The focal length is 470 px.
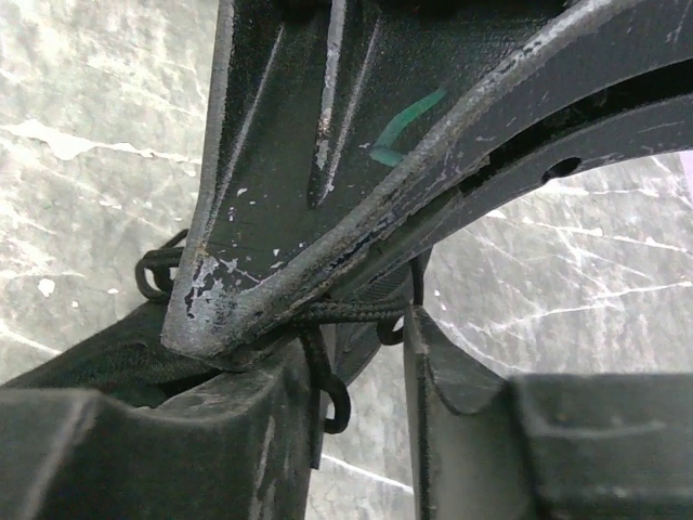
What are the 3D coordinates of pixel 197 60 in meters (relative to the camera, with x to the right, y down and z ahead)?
(-0.097, -0.131, 0.315)

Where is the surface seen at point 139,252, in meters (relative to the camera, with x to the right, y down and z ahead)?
(-0.112, -0.004, 0.264)

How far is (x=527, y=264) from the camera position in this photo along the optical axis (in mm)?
366

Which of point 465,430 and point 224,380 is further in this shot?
point 224,380

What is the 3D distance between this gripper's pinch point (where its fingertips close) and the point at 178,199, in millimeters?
176

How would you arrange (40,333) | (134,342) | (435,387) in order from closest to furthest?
1. (435,387)
2. (134,342)
3. (40,333)

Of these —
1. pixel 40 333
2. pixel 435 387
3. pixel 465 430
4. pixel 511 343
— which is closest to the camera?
pixel 465 430

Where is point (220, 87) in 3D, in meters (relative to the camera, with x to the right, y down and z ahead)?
(-0.023, -0.032, 0.090)

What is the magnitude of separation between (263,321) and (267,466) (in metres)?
0.023

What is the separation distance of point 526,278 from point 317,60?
313mm

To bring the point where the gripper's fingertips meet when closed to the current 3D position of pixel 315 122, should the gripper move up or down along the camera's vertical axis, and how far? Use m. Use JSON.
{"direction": "up", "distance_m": 0.043}

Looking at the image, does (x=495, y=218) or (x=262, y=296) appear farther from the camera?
(x=495, y=218)

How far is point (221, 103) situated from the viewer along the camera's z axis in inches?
3.52

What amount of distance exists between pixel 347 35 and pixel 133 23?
0.282m

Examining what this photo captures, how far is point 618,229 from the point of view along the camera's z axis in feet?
1.390

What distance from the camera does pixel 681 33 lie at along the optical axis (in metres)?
0.066

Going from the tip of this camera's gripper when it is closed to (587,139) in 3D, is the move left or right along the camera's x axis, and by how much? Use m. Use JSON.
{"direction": "right", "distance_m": 0.039}

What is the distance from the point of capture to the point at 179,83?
30.5 centimetres

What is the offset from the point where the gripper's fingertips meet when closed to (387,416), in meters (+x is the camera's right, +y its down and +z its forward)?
(0.018, 0.077, 0.136)

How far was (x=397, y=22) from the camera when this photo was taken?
0.086m

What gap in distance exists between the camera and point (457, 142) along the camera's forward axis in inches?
2.81

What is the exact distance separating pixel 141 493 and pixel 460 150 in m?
0.061

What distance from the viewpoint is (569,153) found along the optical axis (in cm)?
8.8

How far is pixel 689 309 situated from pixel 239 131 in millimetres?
492

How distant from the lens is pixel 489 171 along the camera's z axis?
0.085m

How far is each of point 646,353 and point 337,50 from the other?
41.8 cm
